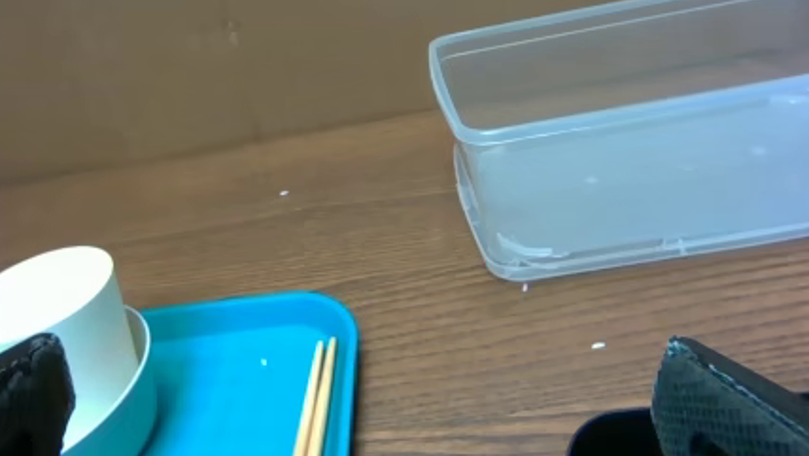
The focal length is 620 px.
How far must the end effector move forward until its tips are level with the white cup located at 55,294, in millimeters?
179
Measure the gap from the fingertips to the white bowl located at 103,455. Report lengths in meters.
0.253
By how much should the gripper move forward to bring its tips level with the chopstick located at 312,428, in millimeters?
143
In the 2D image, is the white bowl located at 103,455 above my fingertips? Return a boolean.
False
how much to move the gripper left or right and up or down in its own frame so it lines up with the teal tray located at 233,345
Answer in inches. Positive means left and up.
(+3.1, -7.7)
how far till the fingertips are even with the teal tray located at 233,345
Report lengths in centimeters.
21.6
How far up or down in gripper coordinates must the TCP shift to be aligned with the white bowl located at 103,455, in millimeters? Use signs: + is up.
-182
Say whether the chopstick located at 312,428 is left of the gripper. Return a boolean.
True
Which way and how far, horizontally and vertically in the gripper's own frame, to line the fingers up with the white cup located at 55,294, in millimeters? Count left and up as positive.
(+157, -129)
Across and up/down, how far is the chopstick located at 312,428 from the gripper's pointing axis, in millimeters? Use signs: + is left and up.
(+24, -181)
